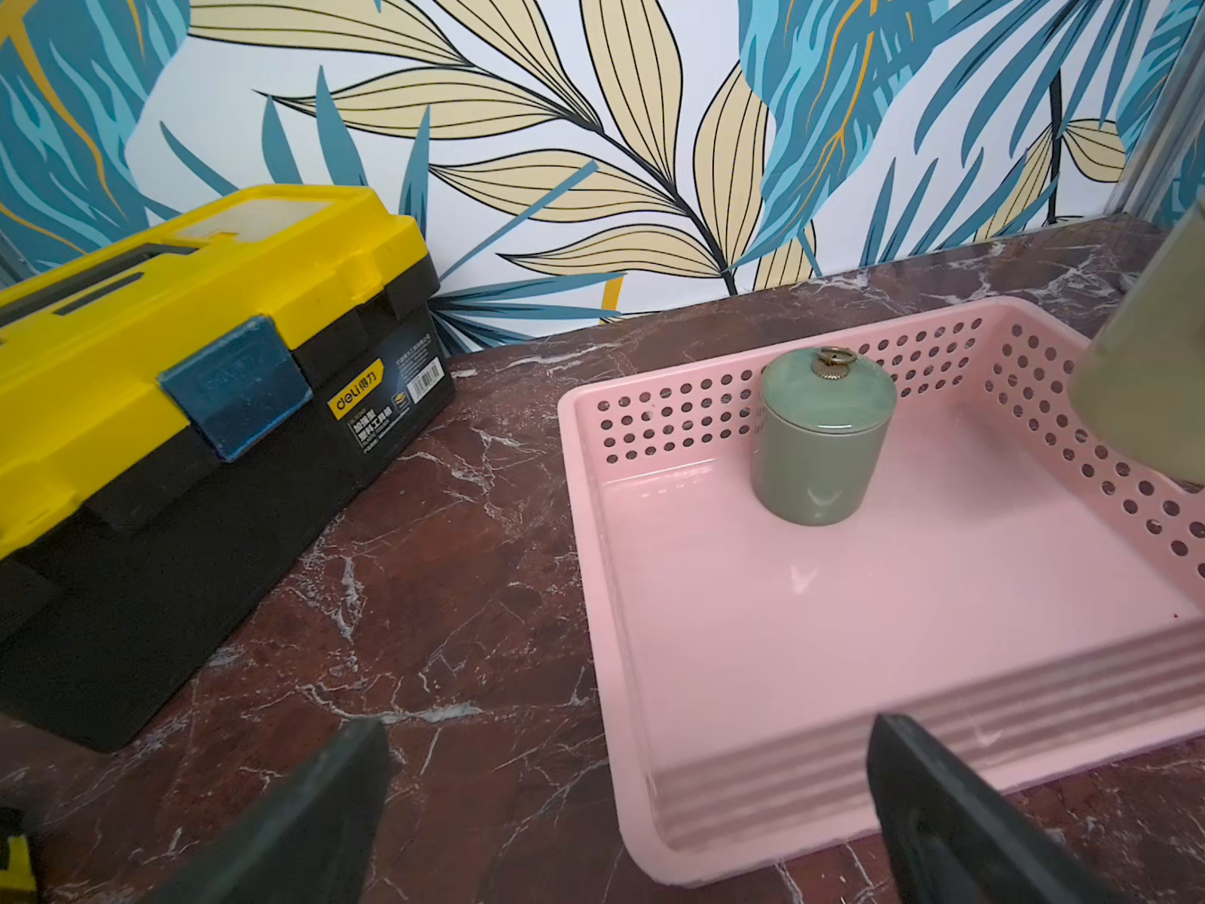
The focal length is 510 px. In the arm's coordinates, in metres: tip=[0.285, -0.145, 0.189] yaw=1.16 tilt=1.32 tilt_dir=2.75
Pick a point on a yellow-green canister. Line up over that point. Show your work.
Yellow-green canister: pixel (825, 393)
Where the gripper would land: (645, 871)
Gap right in the picture ≈ 0.112 m
Gap up in the picture ≈ 0.206 m
Picture right, in the arm's axes = (cos(yaw), sin(yaw)) = (cos(1.16), sin(1.16)) = (0.399, 0.917)
Picture up, in the arm's axes = (-sin(yaw), cos(yaw)) = (-0.917, 0.399)
Move = gap right × picture right + gap up × picture up = 0.112 × (0.399, 0.917) + 0.206 × (-0.917, 0.399) = (-0.144, 0.185) m
New position = tip + move = (0.285, -0.145) + (-0.144, 0.185) = (0.141, 0.040) m
Distance to move = √((-0.144)² + 0.185²) = 0.234 m
Lined up to begin with (within 0.02 m)? 0.234 ≥ 0.02, so no
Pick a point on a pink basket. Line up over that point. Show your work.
Pink basket: pixel (1081, 613)
Where the gripper would land: (645, 871)
Gap right in the picture ≈ 0.247 m
Gap up in the picture ≈ 0.120 m
Picture right, in the arm's axes = (cos(yaw), sin(yaw)) = (cos(1.16), sin(1.16)) = (0.399, 0.917)
Picture up, in the arm's axes = (-sin(yaw), cos(yaw)) = (-0.917, 0.399)
Move = gap right × picture right + gap up × picture up = 0.247 × (0.399, 0.917) + 0.120 × (-0.917, 0.399) = (-0.011, 0.274) m
New position = tip + move = (0.285, -0.145) + (-0.011, 0.274) = (0.274, 0.129) m
Distance to move = √((-0.011)² + 0.274²) = 0.274 m
Lined up to begin with (within 0.02 m)? 0.274 ≥ 0.02, so no
